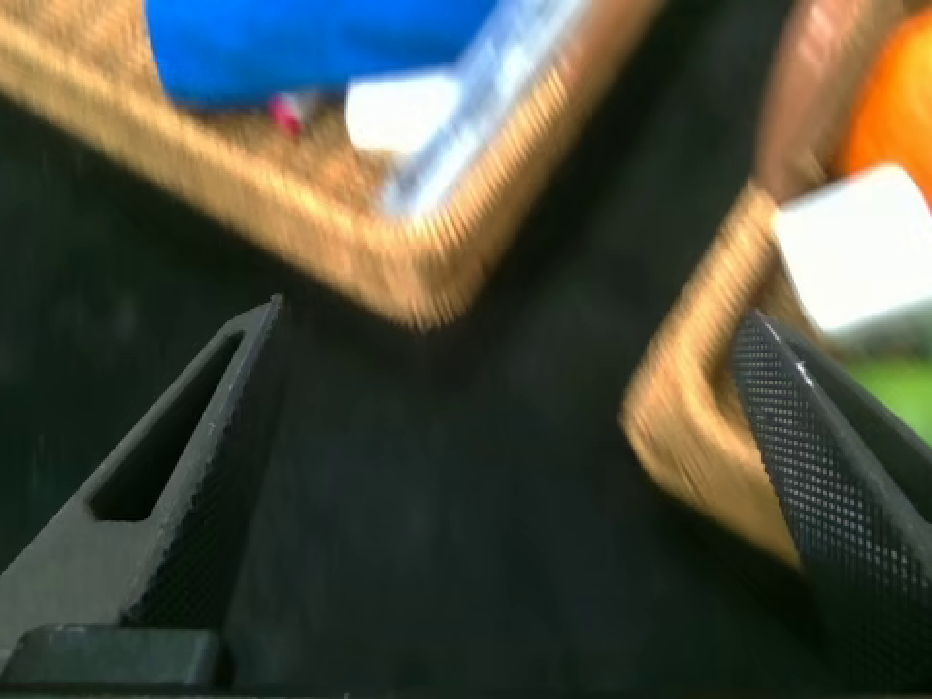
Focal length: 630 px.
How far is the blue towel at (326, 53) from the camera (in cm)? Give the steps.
True size ~ 13.3 cm
Opposite edges: (154, 53), (459, 53)
Size in pixels = 459 - 154 = 305 px
Distance = focal length * true size / size in pixels = 630 * 13.3 / 305 = 27.5 cm
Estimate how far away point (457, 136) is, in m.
0.24
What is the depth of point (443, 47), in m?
0.25
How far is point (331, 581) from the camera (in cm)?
24.0
